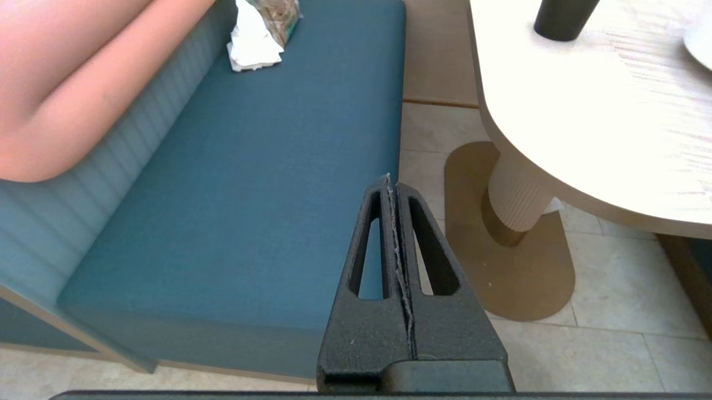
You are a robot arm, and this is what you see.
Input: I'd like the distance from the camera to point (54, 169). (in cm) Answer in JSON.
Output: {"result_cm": 49.9}
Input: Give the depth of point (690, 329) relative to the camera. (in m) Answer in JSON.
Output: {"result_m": 1.064}
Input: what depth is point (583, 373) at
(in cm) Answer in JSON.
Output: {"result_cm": 98.8}
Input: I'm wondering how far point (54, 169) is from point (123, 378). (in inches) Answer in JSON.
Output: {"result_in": 25.6}
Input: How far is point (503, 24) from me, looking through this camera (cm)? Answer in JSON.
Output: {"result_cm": 51.1}
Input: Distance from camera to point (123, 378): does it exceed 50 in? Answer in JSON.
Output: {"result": false}
